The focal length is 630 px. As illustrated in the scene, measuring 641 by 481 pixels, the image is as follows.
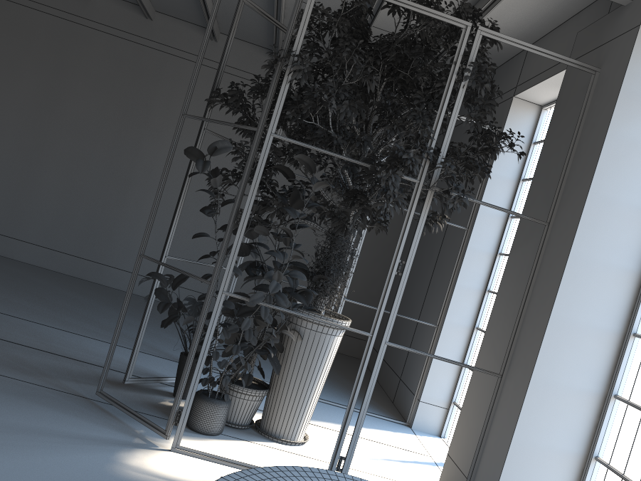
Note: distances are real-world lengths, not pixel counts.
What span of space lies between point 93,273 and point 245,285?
7.74ft

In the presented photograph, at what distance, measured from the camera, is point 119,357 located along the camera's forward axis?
6.17 metres

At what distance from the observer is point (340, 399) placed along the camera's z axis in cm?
715

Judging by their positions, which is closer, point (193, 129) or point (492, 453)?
point (492, 453)

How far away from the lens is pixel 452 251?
729 cm

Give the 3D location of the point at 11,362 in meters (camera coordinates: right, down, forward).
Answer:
(-2.48, 0.98, 5.09)

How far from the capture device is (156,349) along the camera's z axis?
691cm

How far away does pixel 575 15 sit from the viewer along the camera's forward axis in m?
5.78

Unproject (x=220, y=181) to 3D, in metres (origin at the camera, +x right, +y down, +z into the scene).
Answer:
(-0.69, -0.41, 4.36)

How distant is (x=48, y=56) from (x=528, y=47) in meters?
7.91

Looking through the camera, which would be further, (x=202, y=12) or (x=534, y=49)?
(x=202, y=12)

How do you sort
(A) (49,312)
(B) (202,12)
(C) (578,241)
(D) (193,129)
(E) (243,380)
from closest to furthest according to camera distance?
(C) (578,241) < (E) (243,380) < (A) (49,312) < (B) (202,12) < (D) (193,129)

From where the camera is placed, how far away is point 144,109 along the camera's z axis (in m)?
9.92

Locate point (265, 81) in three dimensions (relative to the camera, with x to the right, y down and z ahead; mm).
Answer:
(-425, -1234, 4928)

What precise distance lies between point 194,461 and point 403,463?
2089mm

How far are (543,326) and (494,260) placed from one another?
275cm

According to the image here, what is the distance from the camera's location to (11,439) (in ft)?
12.3

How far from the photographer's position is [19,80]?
32.0 ft

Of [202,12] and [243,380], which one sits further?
[202,12]

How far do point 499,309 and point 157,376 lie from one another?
318 cm

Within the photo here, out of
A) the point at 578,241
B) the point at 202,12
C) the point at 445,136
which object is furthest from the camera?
the point at 202,12

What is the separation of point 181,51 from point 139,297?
12.8 feet

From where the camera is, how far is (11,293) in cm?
750
